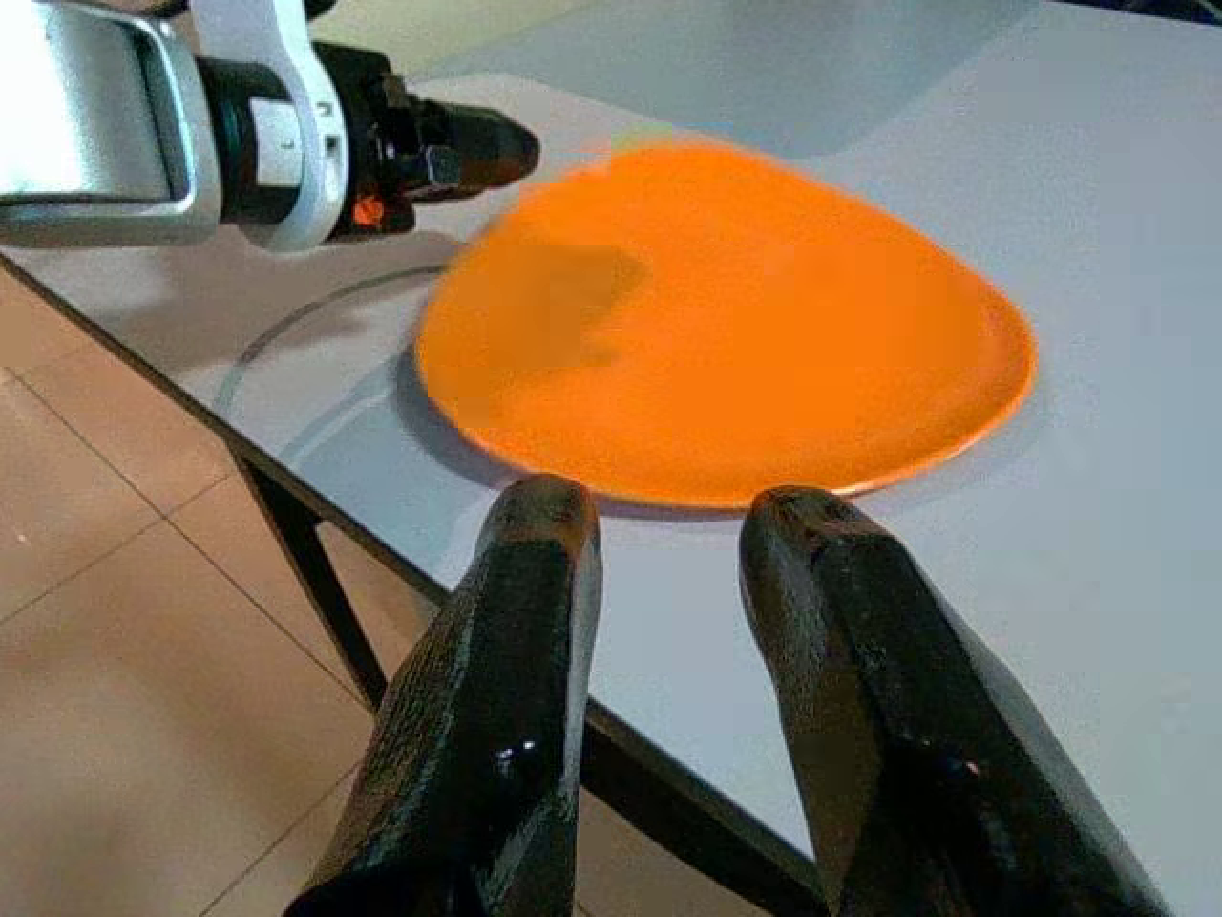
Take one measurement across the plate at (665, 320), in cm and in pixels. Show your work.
Physical size: about 22.2 cm
Edge pixels: (465, 252), (989, 432)
Size in the image = sqrt((989 - 465)^2 + (432 - 252)^2) = 554 px
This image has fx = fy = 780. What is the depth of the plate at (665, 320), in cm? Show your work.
Depth = focal length * physical size / size in the image = 780 * 22.2 / 554 = 31.3 cm
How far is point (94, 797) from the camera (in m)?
0.85
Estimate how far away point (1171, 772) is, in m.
0.18
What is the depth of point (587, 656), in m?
0.08
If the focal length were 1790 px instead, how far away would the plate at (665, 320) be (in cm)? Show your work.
Depth = focal length * physical size / size in the image = 1790 * 22.2 / 554 = 71.7 cm
